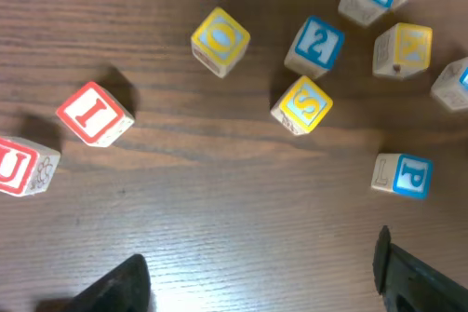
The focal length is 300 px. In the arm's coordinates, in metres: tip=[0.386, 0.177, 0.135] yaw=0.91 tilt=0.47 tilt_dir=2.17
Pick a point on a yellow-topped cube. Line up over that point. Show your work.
Yellow-topped cube: at (220, 38)
Spot straight below the gripper: (229, 213)
Gap right in the picture: about -0.009 m
Gap up in the picture: about 0.121 m
Picture right, in the arm's axes = (cos(yaw), sin(yaw)) = (cos(0.91), sin(0.91)) = (0.614, 0.790)
Picture up, in the arm's axes = (-sin(yaw), cos(yaw)) = (-0.790, 0.614)
Move = gap right * picture right + gap up * picture up = -0.009 * (0.614, 0.790) + 0.121 * (-0.790, 0.614) = (-0.101, 0.067) m
New position = tip + move = (0.386, 0.177) + (-0.101, 0.067) = (0.285, 0.244) m
Distance to move = sqrt((-0.101)^2 + 0.067^2) = 0.121 m
Already lined up (within 0.02 m)? 0.121 >= 0.02, so no
